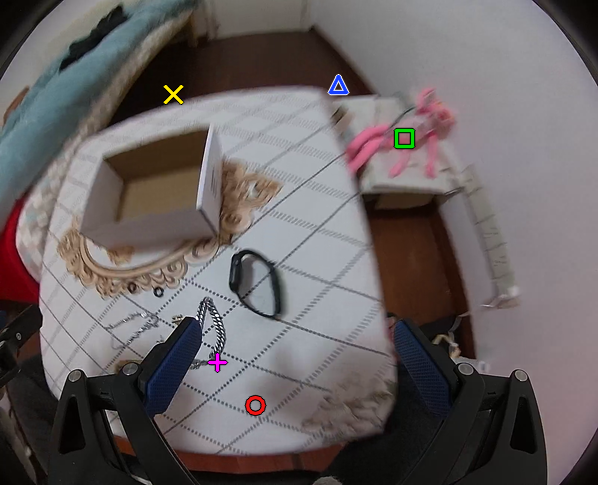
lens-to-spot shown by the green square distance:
62.6 centimeters
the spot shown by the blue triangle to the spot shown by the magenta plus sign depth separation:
84.1 centimeters
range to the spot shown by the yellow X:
98.7 centimeters
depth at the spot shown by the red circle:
20.7 centimeters
